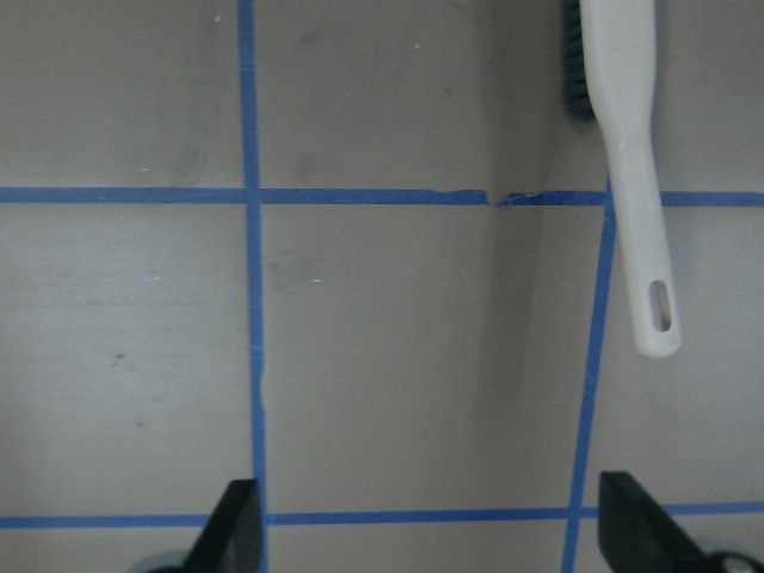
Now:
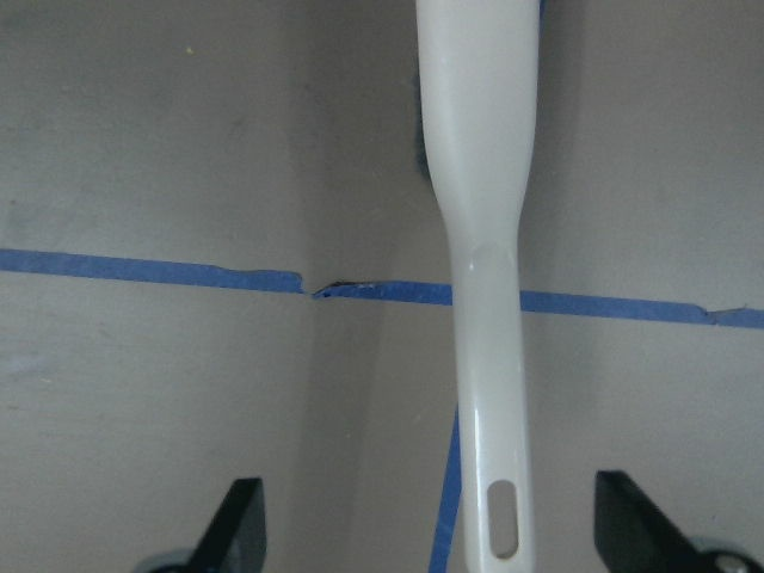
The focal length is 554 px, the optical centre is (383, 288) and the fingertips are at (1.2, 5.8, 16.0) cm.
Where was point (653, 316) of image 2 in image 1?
[731, 203]
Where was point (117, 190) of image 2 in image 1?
[369, 143]
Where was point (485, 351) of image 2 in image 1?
[636, 205]
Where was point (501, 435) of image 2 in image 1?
[653, 254]
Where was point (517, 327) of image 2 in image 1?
[656, 188]
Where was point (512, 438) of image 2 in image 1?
[660, 256]
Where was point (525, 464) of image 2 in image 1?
[670, 274]
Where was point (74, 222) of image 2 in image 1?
[340, 167]
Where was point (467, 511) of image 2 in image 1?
[632, 306]
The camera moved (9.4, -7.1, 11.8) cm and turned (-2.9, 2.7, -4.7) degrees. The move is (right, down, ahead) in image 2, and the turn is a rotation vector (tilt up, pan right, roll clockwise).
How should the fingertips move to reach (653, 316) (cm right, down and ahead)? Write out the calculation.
Match in image 1: (731, 203)
Lens distortion: small
With the camera's turn undone = (731, 203) rotated by (2.9, -2.7, 4.7) degrees = (705, 204)
Disparity in y = 204 - 316 = -112 px
Pixels from centre = 204 - 288 = -84 px
Depth = (focal length × move down - pixels from centre × move ahead) / disparity = (554 × (-7.1) - (-84) × 11.8) / (-112) = (-3933.4 - (-991.2)) / (-112) = -2942.2 / (-112) = 26.3 cm
Right of the camera = (x - centre x) × depth / focal length = (653 - 383) × 26.3 / 554 = 12.8 cm
Down from the camera = (y - centre y) × depth / focal length = (316 - 288) × 26.3 / 554 = 1.3 cm
Offset = (right, down, depth) - fingertips = (12.8, 1.3, 26.3) - (1.2, 5.8, 16.0) = (11.6, -4.5, 10.3) cm
Between the fingers? no
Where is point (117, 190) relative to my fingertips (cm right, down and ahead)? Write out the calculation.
Match in image 1: (369, 143)
Lens distortion: small
With the camera's turn undone = (369, 143) rotated by (2.9, -2.7, 4.7) degrees = (356, 111)
Disparity in x = 356 - 117 = 239 px
Pixels from centre = 356 - 383 = -27 px
Depth = (focal length × move right - pixels from centre × move ahead) / disparity = (554 × 9.4 - (-27) × 11.8) / 239 = (5207.6 - (-318.6)) / 239 = 5526.2 / 239 = 23.1 cm
Right of the camera = (x - centre x) × depth / focal length = (117 - 383) × 23.1 / 554 = -11.1 cm
Down from the camera = (y - centre y) × depth / focal length = (190 - 288) × 23.1 / 554 = -4.1 cm
Offset = (right, down, depth) - fingertips = (-11.1, -4.1, 23.1) - (1.2, 5.8, 16.0) = (-12.3, -9.9, 7.1) cm
Between the fingers? no
